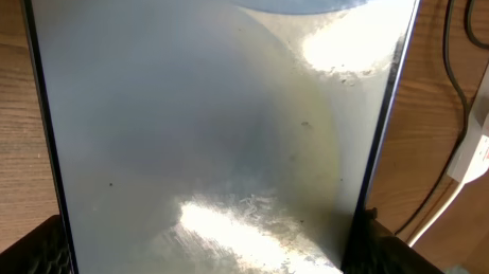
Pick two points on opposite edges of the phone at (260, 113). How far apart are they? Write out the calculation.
Actual size ≈ 7.7 cm
Edge pixels: (42, 113), (388, 113)
Size in pixels = 388 - 42 = 346 px
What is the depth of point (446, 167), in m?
0.504
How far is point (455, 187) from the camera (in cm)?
55.1
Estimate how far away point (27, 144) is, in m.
0.234
